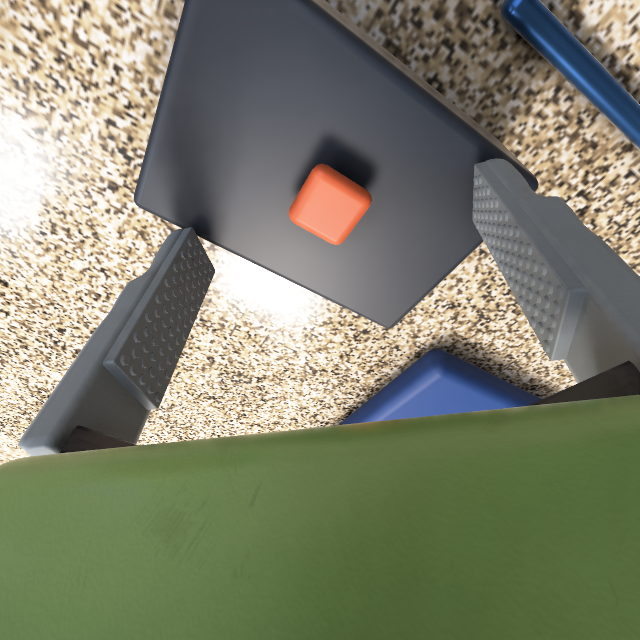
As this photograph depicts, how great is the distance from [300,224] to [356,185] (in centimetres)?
2.4

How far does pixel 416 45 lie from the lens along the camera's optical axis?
0.147 meters

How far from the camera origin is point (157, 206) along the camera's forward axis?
14.4 centimetres

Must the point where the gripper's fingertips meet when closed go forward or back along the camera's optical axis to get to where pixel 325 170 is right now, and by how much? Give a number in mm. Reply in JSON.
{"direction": "back", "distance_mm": 20}

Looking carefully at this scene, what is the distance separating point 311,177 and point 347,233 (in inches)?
0.96

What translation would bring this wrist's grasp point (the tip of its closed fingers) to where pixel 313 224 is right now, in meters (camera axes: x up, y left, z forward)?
(-0.002, 0.006, -0.008)

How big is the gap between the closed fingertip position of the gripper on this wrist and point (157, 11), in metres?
0.106

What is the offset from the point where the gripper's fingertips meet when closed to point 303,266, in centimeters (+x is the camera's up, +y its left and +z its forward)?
(-1.4, 1.1, 1.9)

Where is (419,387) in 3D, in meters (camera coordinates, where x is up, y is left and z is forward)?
(-0.048, -0.070, 0.259)

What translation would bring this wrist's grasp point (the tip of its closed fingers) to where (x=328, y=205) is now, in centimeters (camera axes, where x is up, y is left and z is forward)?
(0.3, 0.1, -1.3)

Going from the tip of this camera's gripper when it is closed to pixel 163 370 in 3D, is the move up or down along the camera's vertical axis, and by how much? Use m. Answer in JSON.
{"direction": "down", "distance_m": 0.052}

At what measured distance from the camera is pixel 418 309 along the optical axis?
24.1cm

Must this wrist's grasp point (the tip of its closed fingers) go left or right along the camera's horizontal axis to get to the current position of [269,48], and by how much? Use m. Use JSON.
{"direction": "left", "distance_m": 0.019}

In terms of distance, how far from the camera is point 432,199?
0.138 meters

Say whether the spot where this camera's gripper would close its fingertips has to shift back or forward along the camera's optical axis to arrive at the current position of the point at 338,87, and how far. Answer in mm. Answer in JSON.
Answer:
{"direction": "back", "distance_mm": 27}

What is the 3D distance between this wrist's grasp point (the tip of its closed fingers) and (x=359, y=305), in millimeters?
47

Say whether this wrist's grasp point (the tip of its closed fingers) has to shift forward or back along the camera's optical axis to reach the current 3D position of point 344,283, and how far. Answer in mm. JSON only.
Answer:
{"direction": "forward", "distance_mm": 25}

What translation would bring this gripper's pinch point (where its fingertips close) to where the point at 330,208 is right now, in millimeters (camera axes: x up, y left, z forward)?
(2, 0, -12)

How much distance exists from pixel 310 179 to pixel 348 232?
24mm

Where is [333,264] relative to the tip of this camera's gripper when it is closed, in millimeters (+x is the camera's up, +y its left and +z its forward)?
(-13, -2, 18)
